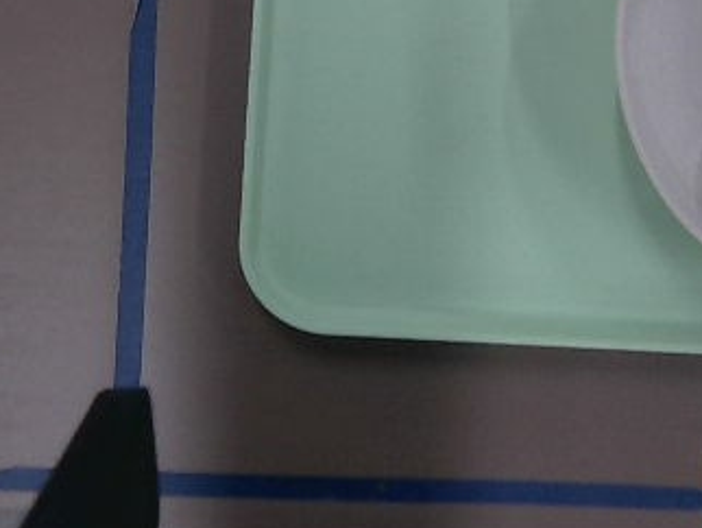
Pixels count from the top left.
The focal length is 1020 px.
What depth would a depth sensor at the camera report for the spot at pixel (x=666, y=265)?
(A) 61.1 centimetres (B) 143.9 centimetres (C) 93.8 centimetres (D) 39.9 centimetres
D
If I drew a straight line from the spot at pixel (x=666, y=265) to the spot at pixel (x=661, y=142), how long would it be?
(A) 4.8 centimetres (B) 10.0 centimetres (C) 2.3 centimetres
A
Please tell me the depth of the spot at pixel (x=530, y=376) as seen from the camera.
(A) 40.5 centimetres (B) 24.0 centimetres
A
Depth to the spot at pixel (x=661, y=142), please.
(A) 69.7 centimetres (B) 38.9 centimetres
B
